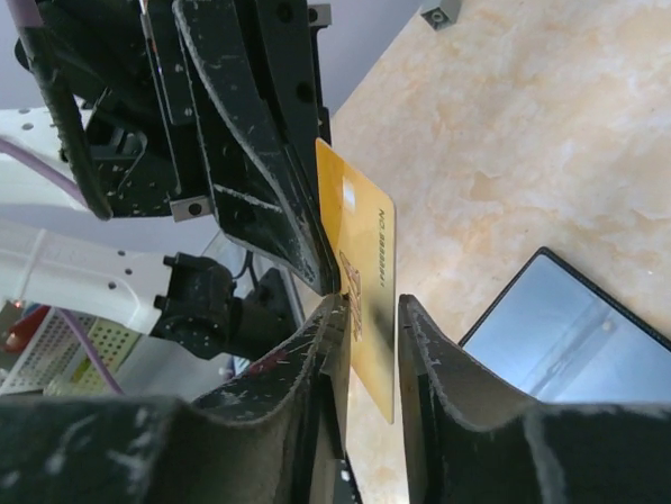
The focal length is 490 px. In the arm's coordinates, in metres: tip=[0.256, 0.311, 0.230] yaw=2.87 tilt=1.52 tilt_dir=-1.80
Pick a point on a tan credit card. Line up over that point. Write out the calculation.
Tan credit card: pixel (355, 203)
Where the gripper would land: (375, 306)
Gap right in the image ≈ 0.010 m, after correcting for the viewing angle (in raw pixels, the point is left of the landing spot)
Gap up in the image ≈ 0.025 m
Image right, in the arm's axes = (cos(yaw), sin(yaw)) = (cos(2.87), sin(2.87)) = (-0.963, 0.268)
Image up, in the arm's axes = (-sin(yaw), cos(yaw)) = (-0.268, -0.963)
Move = gap right × image right + gap up × image up = 0.010 × (-0.963, 0.268) + 0.025 × (-0.268, -0.963) = (-0.016, -0.021) m
New position = tip + move = (0.256, 0.311) + (-0.016, -0.021) = (0.240, 0.290) m
Length of the move = √((-0.016)² + (-0.021)²) = 0.026 m
Lined up before moving (within 0.02 m)? 0.026 ≥ 0.02, so no
